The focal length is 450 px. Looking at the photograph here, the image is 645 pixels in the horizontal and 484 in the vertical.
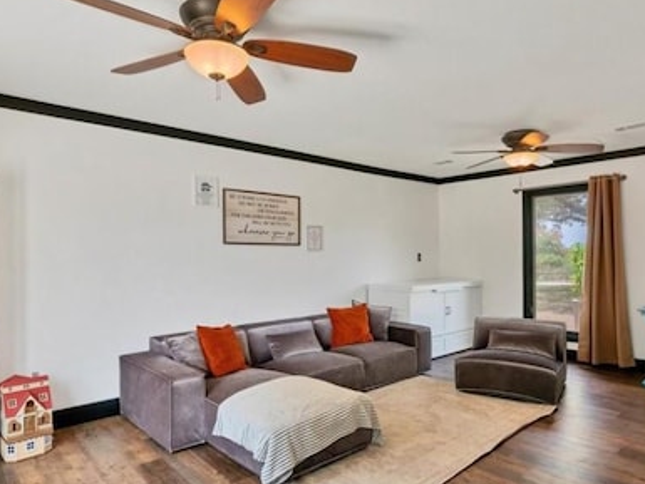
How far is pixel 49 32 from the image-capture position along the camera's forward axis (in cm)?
242

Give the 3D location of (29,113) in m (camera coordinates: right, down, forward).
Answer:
(-2.21, -0.96, 3.39)

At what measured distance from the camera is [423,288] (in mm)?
5596

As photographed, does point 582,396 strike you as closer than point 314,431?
No

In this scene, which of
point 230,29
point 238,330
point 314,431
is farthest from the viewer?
point 238,330

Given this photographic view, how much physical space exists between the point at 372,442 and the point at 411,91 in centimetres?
252

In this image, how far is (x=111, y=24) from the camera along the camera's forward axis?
2.34m

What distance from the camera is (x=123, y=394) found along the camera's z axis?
364 centimetres

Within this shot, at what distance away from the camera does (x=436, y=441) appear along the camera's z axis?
316 centimetres

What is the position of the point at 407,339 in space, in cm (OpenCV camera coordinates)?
(94, 109, 503)

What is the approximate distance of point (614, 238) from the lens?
17.1 ft

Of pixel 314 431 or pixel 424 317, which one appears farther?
pixel 424 317

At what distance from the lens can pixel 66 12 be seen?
7.29 ft

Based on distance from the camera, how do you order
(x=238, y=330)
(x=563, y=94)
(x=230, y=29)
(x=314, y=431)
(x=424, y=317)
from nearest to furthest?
(x=230, y=29)
(x=314, y=431)
(x=563, y=94)
(x=238, y=330)
(x=424, y=317)

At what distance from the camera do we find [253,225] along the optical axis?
15.5 feet

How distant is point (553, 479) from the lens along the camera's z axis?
264 cm

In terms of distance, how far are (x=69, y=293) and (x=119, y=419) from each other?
110cm

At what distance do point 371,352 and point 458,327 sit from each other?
2.11 meters

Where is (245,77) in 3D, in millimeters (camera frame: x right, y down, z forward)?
(-422, -886, 2486)

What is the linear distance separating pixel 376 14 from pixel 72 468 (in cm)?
319

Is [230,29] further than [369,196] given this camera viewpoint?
No

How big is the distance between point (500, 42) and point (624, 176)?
363cm

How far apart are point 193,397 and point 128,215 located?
1.69 m
